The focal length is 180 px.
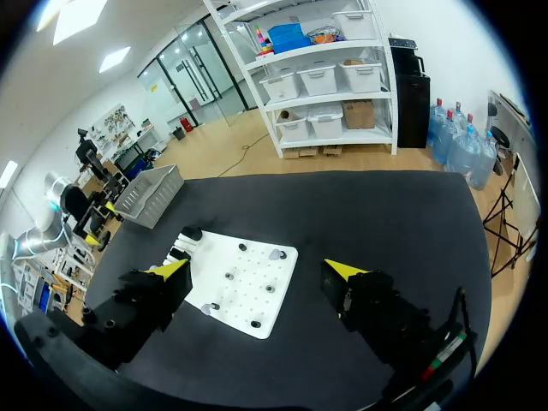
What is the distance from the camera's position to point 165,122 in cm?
401.5

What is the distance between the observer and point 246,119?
3.05 m

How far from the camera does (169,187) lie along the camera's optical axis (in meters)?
0.56

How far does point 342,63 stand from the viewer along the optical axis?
3.178ft

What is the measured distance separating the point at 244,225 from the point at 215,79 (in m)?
3.73

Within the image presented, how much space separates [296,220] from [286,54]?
1.30 m

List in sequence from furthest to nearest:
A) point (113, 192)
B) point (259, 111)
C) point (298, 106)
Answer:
point (259, 111), point (113, 192), point (298, 106)

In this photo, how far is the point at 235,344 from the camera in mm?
211

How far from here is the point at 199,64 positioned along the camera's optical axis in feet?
7.47

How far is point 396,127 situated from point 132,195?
6.114 feet

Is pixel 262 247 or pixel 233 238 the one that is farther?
pixel 233 238

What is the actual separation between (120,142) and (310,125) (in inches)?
152.13

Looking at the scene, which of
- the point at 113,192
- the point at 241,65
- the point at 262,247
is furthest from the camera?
the point at 113,192

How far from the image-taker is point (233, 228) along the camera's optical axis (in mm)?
379

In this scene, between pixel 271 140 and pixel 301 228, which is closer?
pixel 301 228

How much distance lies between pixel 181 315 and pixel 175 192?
0.43m

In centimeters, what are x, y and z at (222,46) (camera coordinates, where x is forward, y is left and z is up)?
(244.5, 77.5, 290.5)

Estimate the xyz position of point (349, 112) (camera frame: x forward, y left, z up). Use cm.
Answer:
(133.6, -76.5, 77.2)

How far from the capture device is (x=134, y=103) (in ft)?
10.05

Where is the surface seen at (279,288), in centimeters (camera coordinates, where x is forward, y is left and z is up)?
(25.2, -2.5, -13.6)

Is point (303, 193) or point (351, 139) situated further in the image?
point (351, 139)

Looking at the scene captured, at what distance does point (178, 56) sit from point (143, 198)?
394.2 centimetres

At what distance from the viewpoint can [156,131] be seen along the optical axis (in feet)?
12.44
